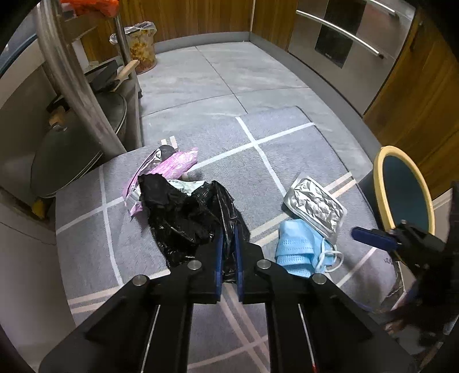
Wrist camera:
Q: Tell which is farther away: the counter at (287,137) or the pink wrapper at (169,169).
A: The counter
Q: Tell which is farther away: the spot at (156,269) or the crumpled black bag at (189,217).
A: The spot at (156,269)
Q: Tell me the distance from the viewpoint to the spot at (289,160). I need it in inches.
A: 9.8 in
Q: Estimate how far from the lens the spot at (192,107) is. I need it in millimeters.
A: 625 mm
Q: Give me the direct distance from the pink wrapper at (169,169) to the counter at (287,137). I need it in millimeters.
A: 190 mm
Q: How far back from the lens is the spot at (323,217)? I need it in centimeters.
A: 21.1 cm
